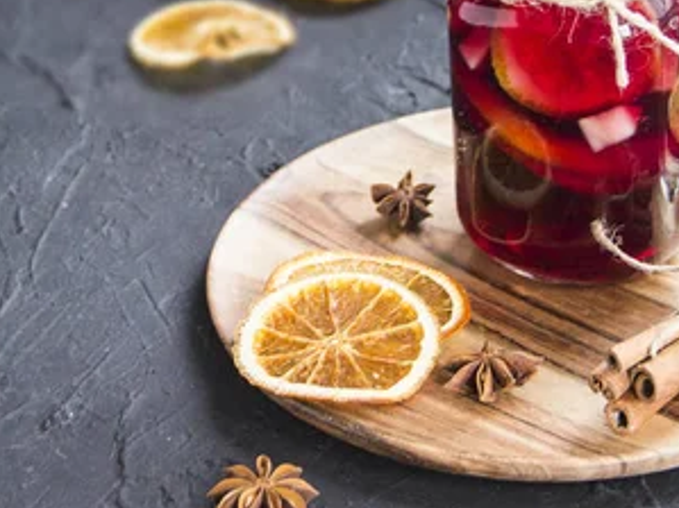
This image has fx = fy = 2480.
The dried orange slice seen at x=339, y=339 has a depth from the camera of 750mm.
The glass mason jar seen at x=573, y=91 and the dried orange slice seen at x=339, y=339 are 103mm apart.
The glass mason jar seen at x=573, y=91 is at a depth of 752mm.
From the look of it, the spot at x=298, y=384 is 735mm from the camera.
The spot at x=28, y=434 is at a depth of 756mm.
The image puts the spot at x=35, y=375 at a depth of 784mm.
